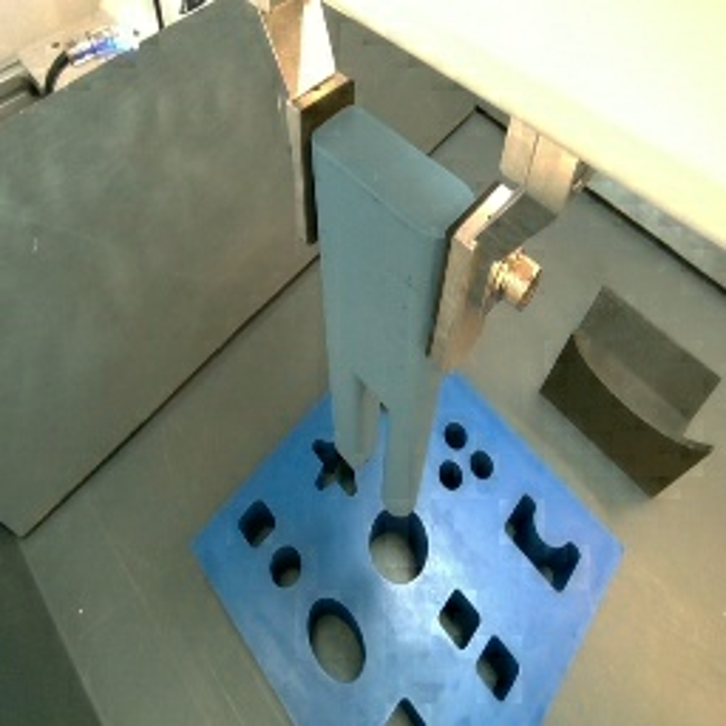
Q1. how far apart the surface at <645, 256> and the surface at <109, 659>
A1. 0.614 m.

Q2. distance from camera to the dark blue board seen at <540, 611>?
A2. 0.308 m.

